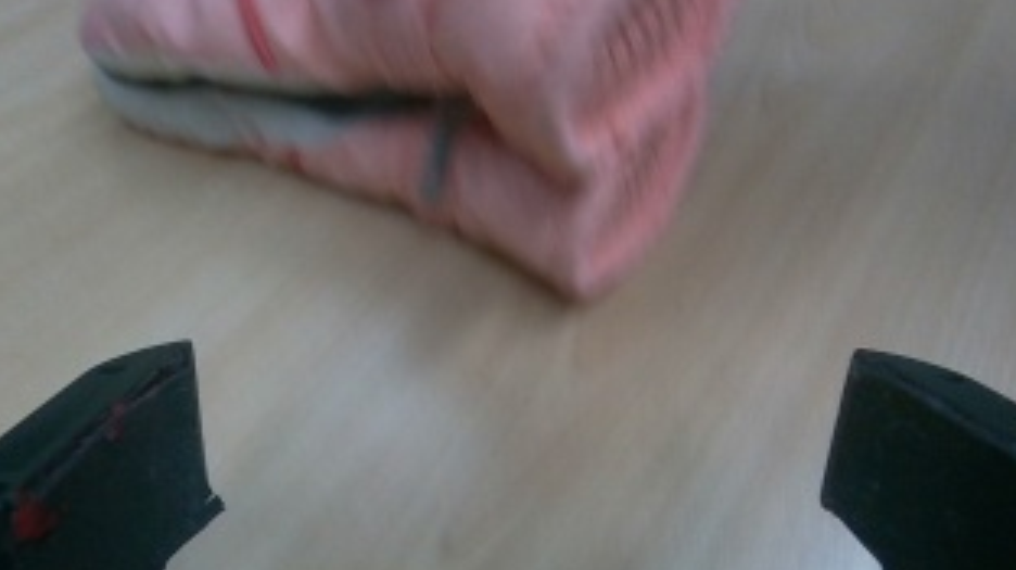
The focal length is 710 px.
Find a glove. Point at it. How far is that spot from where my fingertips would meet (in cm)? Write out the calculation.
Where the fingertips would meet: pixel (509, 402), depth ≈ 11.4 cm
Glove: pixel (477, 89), depth ≈ 16.1 cm
Forward = object depth - fingertip depth = 16.1 - 11.4 = 4.7 cm
Right of the fingertips ≈ -0.3 cm
Down from the fingertips ≈ -6.8 cm
Total distance = sqrt(forward^2 + right^2 + down^2) = sqrt(4.7^2 + (-0.3)^2 + (-6.8)^2) = 8.3 cm
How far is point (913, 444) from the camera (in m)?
0.080
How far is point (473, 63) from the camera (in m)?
0.156
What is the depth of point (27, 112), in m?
0.252
